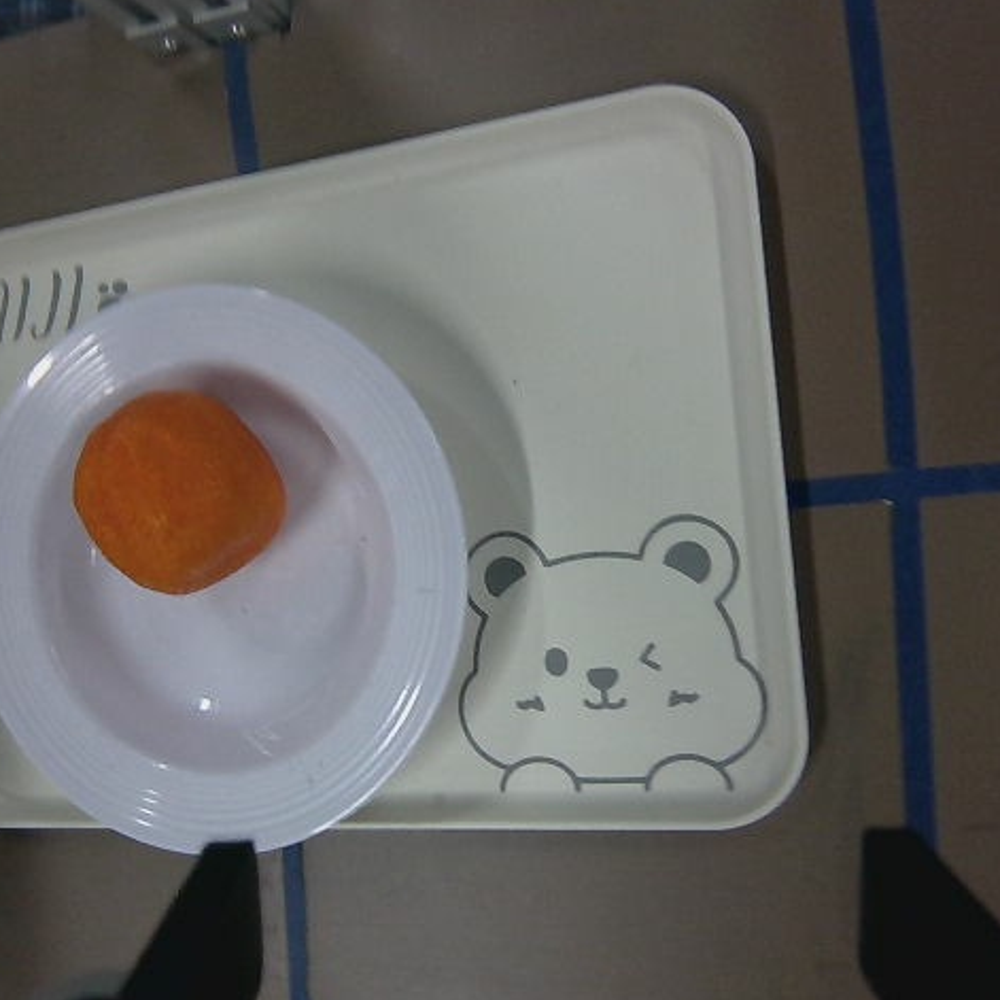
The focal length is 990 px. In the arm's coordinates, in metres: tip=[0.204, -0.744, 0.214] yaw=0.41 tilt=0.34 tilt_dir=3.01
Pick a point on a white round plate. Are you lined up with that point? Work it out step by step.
White round plate: at (243, 710)
Where the gripper would land: (684, 689)
Error right in the image ≈ -0.182 m
Error up in the image ≈ -0.012 m
Image right, in the arm's axes = (cos(yaw), sin(yaw)) = (cos(0.41), sin(0.41)) = (0.917, 0.399)
Image up, in the arm's axes = (-sin(yaw), cos(yaw)) = (-0.399, 0.917)
Move = error right · image right + error up · image up = -0.182 · (0.917, 0.399) + (-0.012) · (-0.399, 0.917) = (-0.162, -0.084) m
Target = tip + move = (0.204, -0.744) + (-0.162, -0.084) = (0.042, -0.828) m
Distance to move = √((-0.162)² + (-0.084)²) = 0.182 m
Lined up (within 0.02 m)? 0.182 ≥ 0.02, so no
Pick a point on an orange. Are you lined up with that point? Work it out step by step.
Orange: at (181, 497)
Where the gripper would land: (684, 689)
Error right in the image ≈ -0.169 m
Error up in the image ≈ 0.072 m
Image right, in the arm's axes = (cos(yaw), sin(yaw)) = (cos(0.41), sin(0.41)) = (0.917, 0.399)
Image up, in the arm's axes = (-sin(yaw), cos(yaw)) = (-0.399, 0.917)
Move = error right · image right + error up · image up = -0.169 · (0.917, 0.399) + 0.072 · (-0.399, 0.917) = (-0.184, -0.001) m
Target = tip + move = (0.204, -0.744) + (-0.184, -0.001) = (0.020, -0.745) m
Distance to move = √((-0.184)² + (-0.001)²) = 0.184 m
Lined up (within 0.02 m)? 0.184 ≥ 0.02, so no
